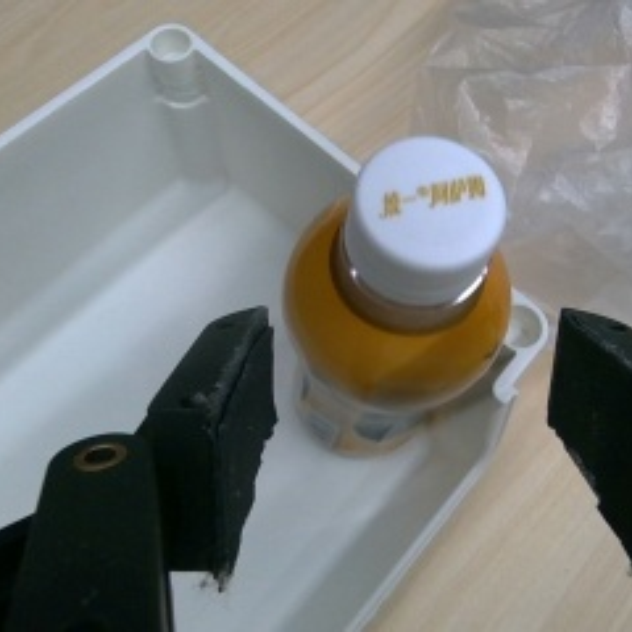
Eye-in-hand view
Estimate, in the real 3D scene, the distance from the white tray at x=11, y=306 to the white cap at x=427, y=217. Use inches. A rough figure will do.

9 in

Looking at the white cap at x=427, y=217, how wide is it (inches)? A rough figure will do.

1 in

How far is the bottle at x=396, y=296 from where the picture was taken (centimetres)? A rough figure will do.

11 cm

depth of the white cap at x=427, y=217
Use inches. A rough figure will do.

4 in

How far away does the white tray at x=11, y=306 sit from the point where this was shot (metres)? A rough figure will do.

0.26 m

